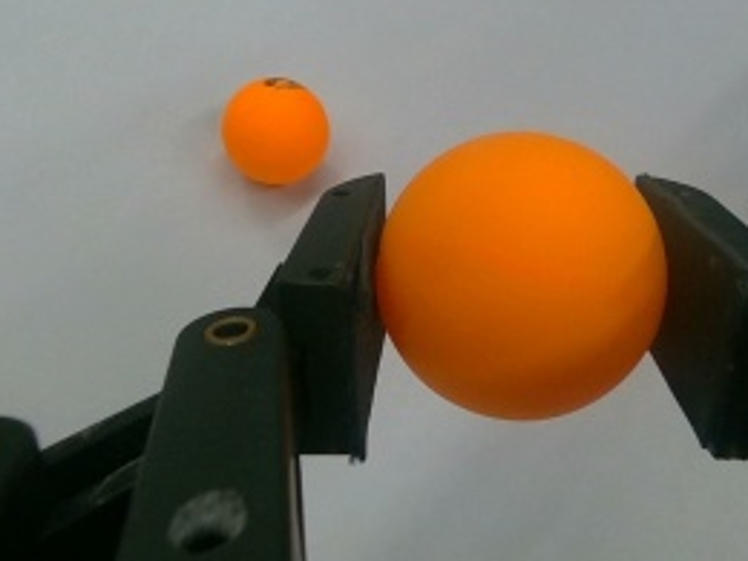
The estimated width of the small ball near column 274, row 130 is 3.8 cm.
Measured from the camera, the closer of the orange ball near column 522, row 271 and the small ball near column 274, row 130 is the orange ball.
